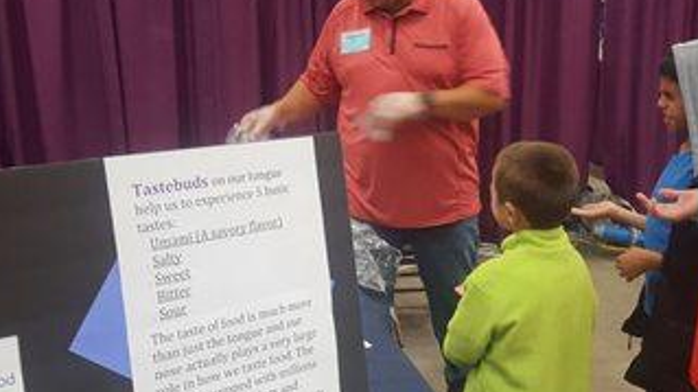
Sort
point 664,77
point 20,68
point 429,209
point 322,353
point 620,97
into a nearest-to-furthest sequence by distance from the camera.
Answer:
1. point 322,353
2. point 664,77
3. point 429,209
4. point 20,68
5. point 620,97

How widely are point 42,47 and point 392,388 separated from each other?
2754 mm

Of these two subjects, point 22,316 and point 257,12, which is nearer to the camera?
point 22,316

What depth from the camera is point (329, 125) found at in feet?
12.8

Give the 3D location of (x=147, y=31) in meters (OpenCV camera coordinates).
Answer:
(-0.82, -0.67, 3.61)

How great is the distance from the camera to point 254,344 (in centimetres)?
77

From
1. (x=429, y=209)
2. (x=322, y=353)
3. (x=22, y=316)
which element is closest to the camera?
(x=22, y=316)

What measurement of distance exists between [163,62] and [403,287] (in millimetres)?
1426

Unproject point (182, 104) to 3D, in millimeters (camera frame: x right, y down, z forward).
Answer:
(-708, -393, 3761)

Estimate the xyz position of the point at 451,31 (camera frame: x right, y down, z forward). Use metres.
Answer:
(0.27, -0.43, 2.22)

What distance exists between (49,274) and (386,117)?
1.49m

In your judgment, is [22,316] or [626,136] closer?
[22,316]

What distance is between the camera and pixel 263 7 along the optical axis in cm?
379

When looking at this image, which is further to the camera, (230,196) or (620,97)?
(620,97)

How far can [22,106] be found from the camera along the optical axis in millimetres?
3608

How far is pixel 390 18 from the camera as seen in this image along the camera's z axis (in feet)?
7.44

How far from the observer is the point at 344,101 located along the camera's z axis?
2388 millimetres

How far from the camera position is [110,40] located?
3547 mm

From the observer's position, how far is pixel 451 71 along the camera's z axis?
2.24 m

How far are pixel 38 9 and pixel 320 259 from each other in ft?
9.87

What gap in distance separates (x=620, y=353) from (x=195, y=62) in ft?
6.91

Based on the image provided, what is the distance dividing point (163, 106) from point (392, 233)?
5.57ft

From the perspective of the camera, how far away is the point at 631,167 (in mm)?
4345
